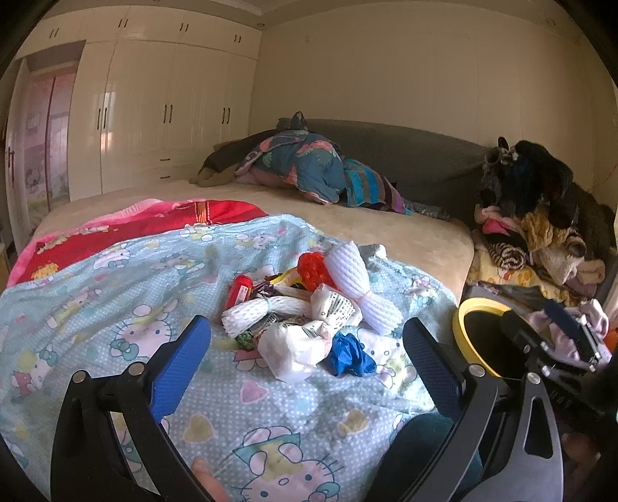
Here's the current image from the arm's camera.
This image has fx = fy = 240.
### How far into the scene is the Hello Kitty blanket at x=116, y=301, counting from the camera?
298 millimeters

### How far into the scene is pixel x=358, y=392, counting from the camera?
239 millimeters

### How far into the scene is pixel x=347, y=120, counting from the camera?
2008 millimeters

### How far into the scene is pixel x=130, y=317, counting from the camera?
279 millimeters

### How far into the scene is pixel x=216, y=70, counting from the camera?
2148 millimeters

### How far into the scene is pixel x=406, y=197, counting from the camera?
1631 millimeters

